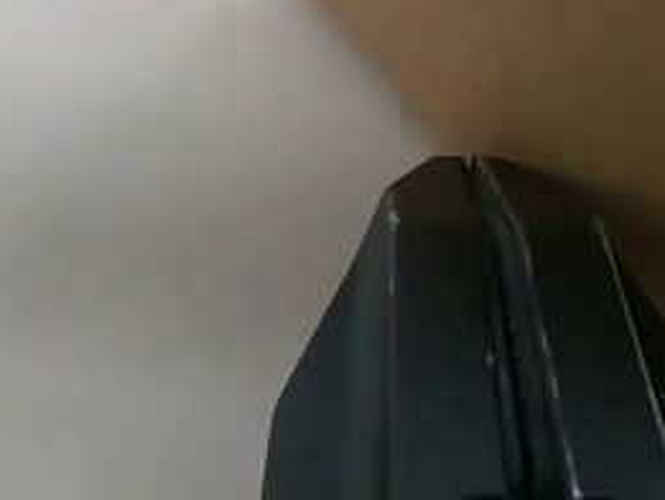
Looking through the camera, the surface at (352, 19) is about 4.1 inches away.
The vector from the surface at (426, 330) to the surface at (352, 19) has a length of 2.0 inches.
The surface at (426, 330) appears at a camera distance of 2.5 inches.
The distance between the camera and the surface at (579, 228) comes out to 2.8 inches.
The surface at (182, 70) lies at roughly 4.1 inches from the camera.
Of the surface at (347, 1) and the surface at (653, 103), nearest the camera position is the surface at (653, 103).
